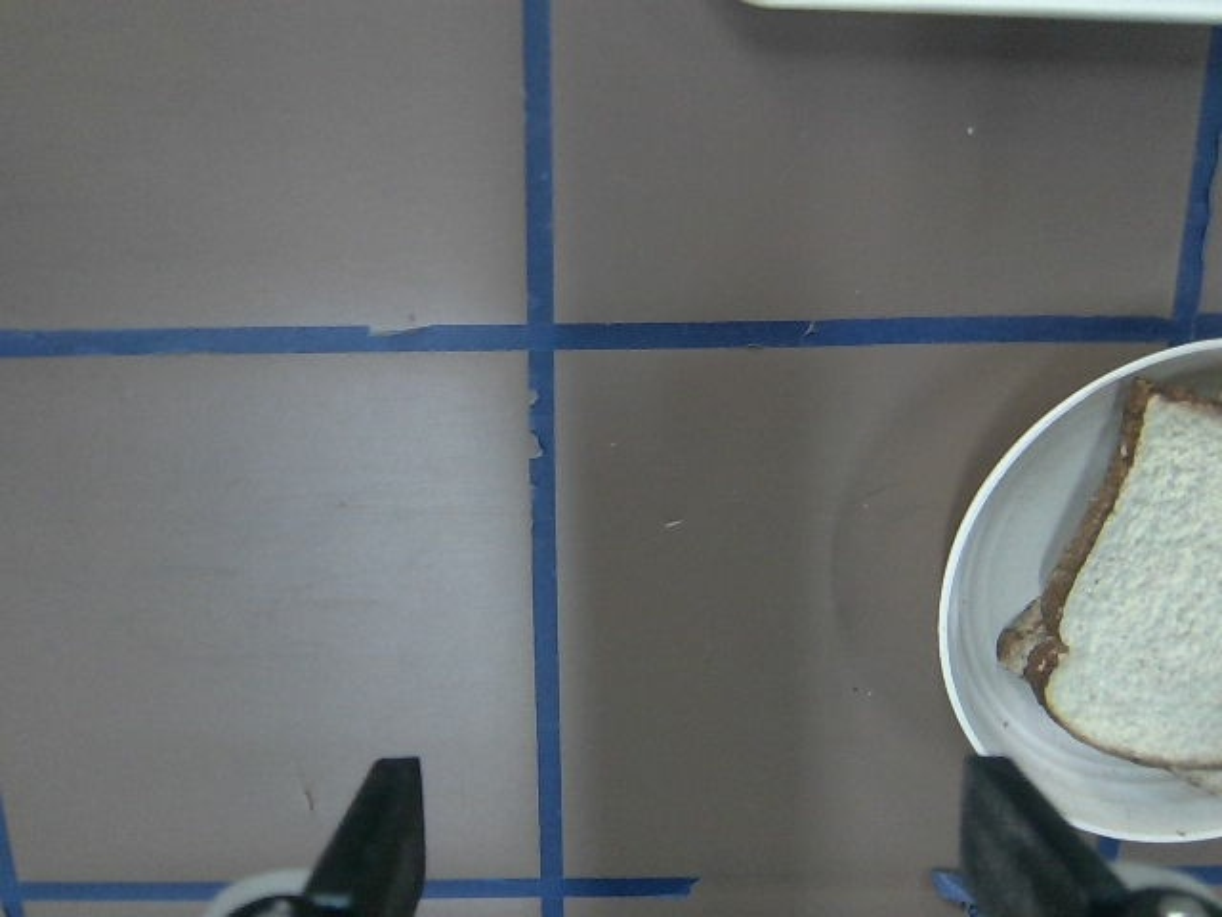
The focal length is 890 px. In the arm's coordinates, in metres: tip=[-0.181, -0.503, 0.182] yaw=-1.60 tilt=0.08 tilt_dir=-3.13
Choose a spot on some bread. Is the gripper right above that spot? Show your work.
Bread: at (1117, 644)
Spot straight below the gripper: (649, 513)
Offset right in the picture ≈ 0.169 m
Offset up in the picture ≈ -0.044 m
Picture right, in the arm's axes = (cos(yaw), sin(yaw)) = (cos(-1.60), sin(-1.60)) = (-0.029, -1.000)
Picture up, in the arm's axes = (-sin(yaw), cos(yaw)) = (1.000, -0.029)
Move = offset right × picture right + offset up × picture up = 0.169 × (-0.029, -1.000) + (-0.044) × (1.000, -0.029) = (-0.049, -0.168) m
Target = tip + move = (-0.181, -0.503) + (-0.049, -0.168) = (-0.230, -0.671) m
Length of the move = √((-0.049)² + (-0.168)²) = 0.175 m
Lined up (within 0.02 m)? 0.175 ≥ 0.02, so no
